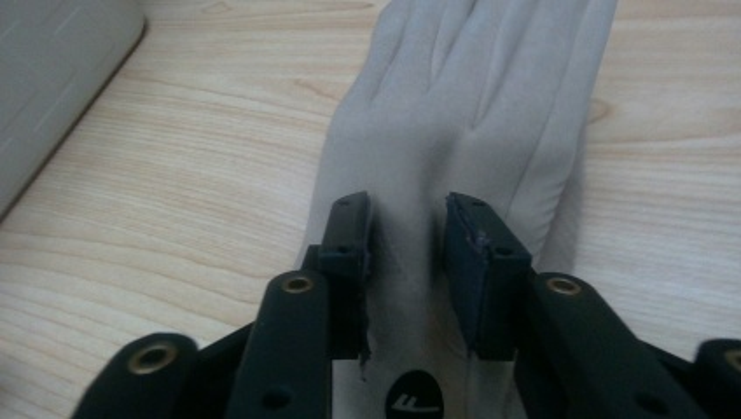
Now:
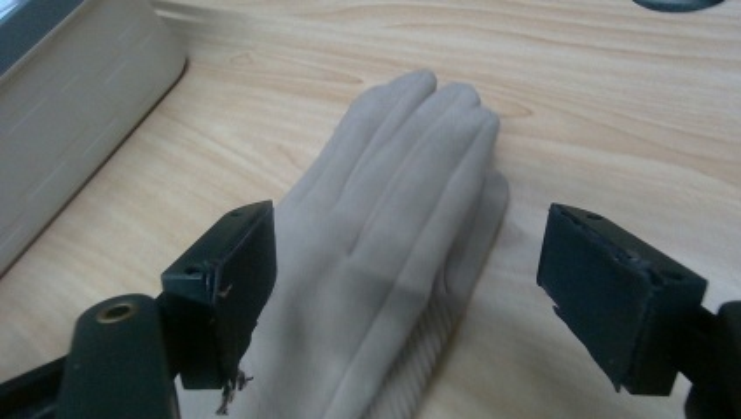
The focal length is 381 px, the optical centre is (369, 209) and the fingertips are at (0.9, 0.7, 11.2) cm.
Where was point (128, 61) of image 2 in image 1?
[81, 9]
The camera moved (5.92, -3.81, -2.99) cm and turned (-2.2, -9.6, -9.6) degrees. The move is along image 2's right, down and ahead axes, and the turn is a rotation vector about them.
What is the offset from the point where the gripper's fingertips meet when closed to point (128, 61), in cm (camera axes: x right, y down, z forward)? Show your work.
Match in image 1: (81, 9)
Lens distortion: small
Corrected for the turn = (81, 9) rotated by (2.2, 9.6, 9.6) degrees = (200, -27)
Disparity in y = -27 - 61 = -88 px
Pixels from centre = -27 - 209 = -236 px
Depth = (focal length × move down - pixels from centre × move ahead) / disparity = (381 × (-3.81) - (-236) × (-2.99)) / (-88) = (-1451.61 - 705.64) / (-88) = -2157.25 / (-88) = 24.5 cm
Right of the camera ≈ -15.7 cm
Down from the camera ≈ -9.6 cm
From the fingertips = (right, down, depth) - fingertips = (-15.7, -9.6, 24.5) - (0.9, 0.7, 11.2) = (-16.6, -10.3, 13.3) cm
Between the fingers? no
